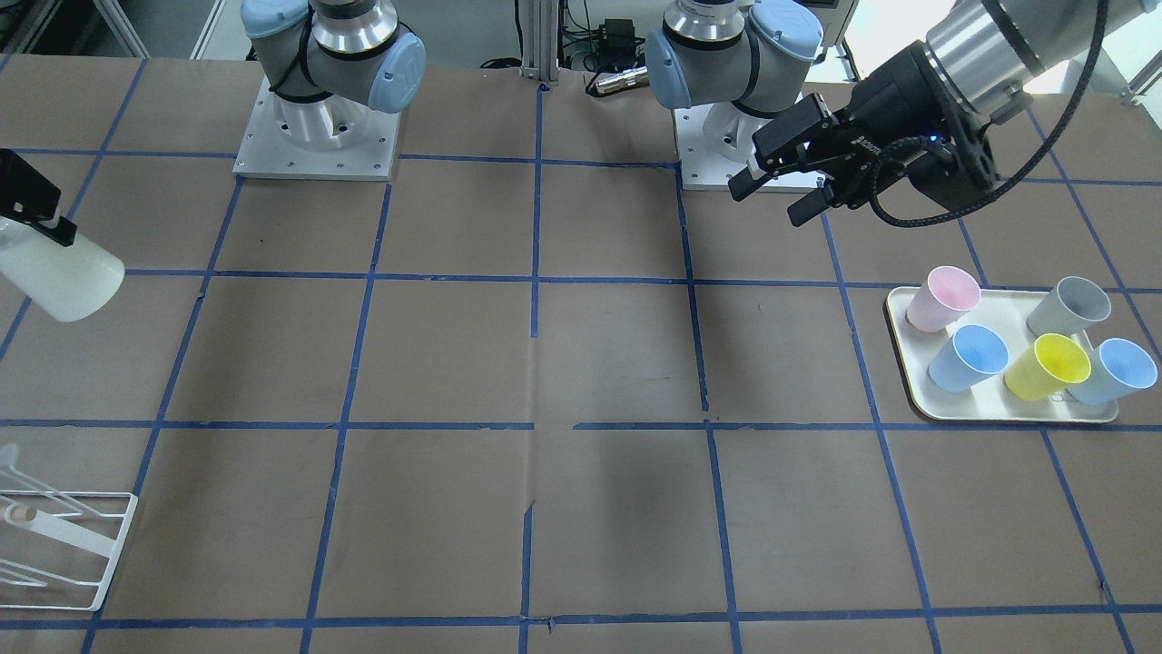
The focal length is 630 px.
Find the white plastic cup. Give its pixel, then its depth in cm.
(73, 282), 57.2 cm
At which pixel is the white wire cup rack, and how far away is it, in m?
(56, 548), 0.740 m
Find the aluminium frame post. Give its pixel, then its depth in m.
(538, 18), 1.093 m
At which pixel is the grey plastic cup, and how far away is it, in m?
(1075, 303), 0.931 m
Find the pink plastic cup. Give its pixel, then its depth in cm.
(950, 292), 93.6 cm
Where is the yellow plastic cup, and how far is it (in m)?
(1055, 361), 0.884 m
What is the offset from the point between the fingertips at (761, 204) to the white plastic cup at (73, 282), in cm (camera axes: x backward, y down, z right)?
1.2, 7.3, -62.5
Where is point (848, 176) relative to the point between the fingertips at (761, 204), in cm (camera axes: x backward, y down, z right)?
4.3, -1.5, 6.3
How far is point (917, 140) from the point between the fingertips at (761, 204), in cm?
14.0
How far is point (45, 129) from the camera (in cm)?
107.8
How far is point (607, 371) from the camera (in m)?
0.899
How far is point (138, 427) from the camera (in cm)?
82.8
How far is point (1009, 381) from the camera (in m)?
0.901
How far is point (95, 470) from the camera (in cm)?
79.6
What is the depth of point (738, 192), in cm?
54.4
